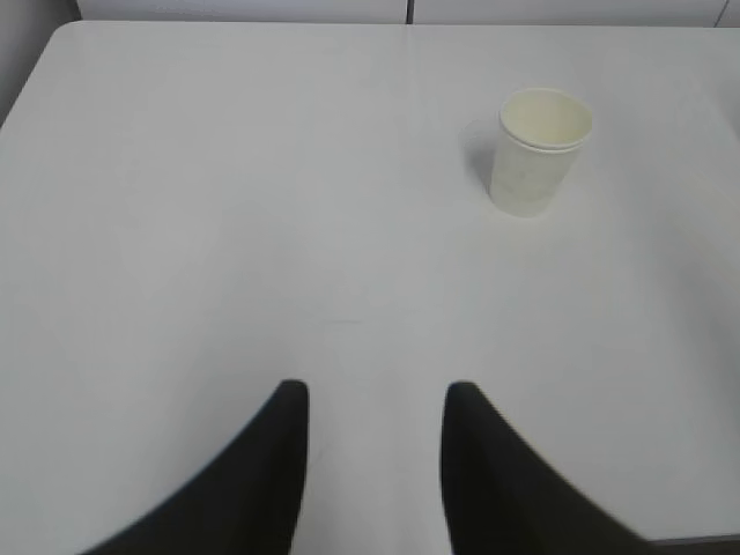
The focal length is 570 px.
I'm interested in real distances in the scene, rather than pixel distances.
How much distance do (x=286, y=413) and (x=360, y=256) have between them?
1.158ft

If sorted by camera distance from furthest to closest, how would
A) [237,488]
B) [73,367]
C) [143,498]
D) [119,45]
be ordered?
[119,45]
[73,367]
[143,498]
[237,488]

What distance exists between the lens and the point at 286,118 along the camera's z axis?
0.56 meters

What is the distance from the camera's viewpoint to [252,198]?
0.49 m

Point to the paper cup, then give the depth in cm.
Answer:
(538, 152), 42.0 cm

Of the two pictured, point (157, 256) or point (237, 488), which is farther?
point (157, 256)

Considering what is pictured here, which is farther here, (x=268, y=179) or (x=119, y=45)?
(x=119, y=45)

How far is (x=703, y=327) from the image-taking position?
0.41 m

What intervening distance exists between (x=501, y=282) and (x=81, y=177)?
0.37 m

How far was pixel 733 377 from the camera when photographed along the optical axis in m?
0.39

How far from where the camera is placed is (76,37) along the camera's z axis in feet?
2.11

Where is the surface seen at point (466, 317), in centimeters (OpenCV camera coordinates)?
(7.0, 4.3, 41.5)

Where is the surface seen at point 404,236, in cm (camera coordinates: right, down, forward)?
(2.8, -1.8, 46.6)

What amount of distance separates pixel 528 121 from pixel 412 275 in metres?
0.16

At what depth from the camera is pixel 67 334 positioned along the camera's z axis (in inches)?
15.59

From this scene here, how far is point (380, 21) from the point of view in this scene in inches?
27.18

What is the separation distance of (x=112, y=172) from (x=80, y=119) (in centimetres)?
9.0

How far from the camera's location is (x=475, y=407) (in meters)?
0.10
